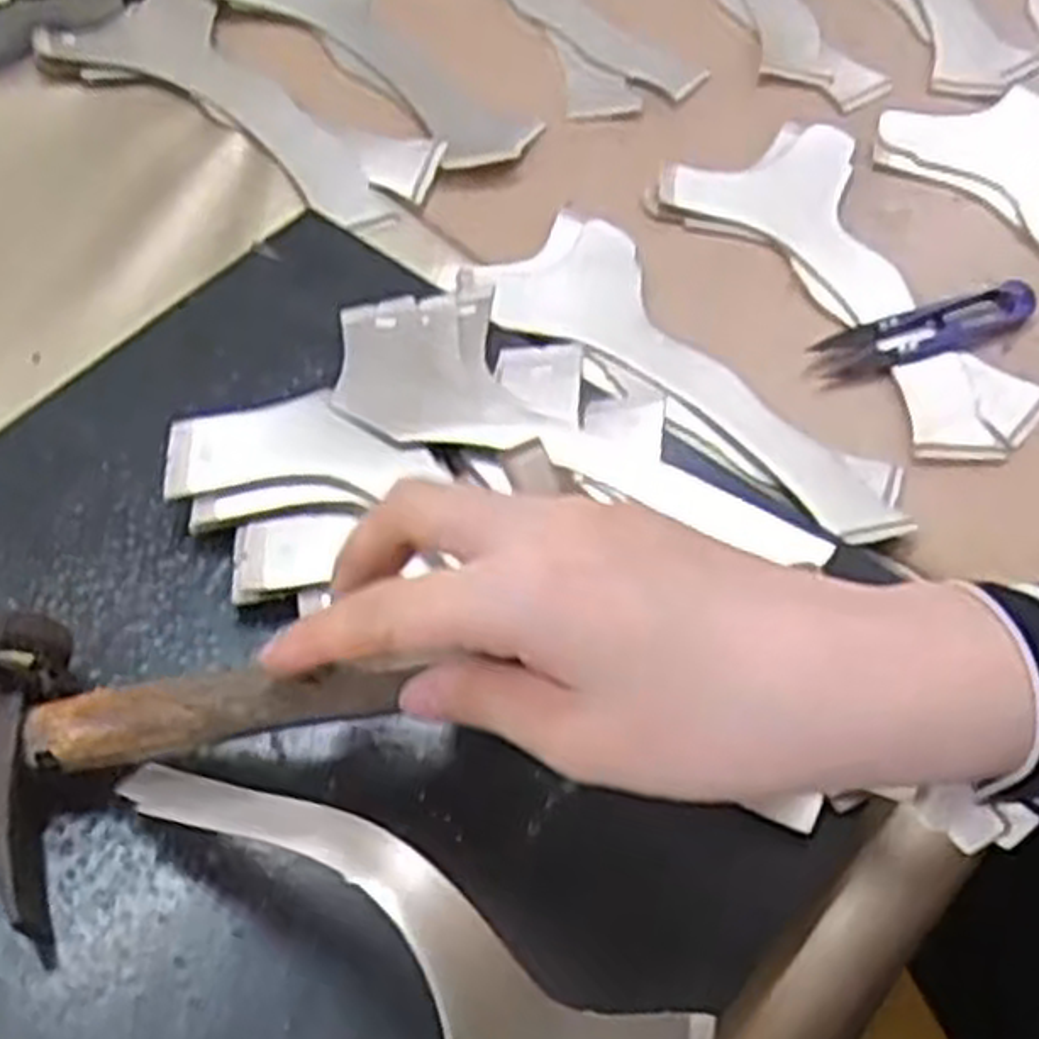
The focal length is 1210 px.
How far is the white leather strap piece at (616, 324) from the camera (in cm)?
47.1
